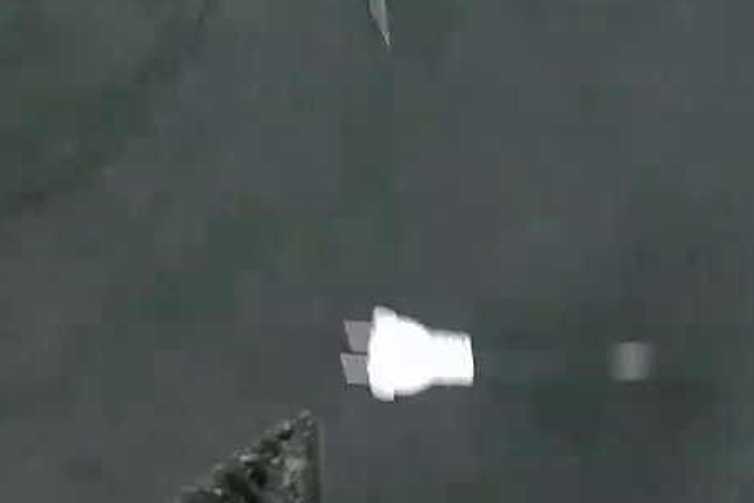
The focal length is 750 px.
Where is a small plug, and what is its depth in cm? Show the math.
Pixel: (414, 359)
Endpoints: (393, 400), (417, 323)
Size in the image = sqrt((417 - 393)^2 + (400 - 323)^2) = 81 px
True size ≈ 3.1 cm
Distance from the camera = focal length * true size / size in the image = 750 * 3.1 / 81 = 28.7 cm
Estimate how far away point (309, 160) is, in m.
0.256
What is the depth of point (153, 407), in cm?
25.9
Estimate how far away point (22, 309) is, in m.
0.241
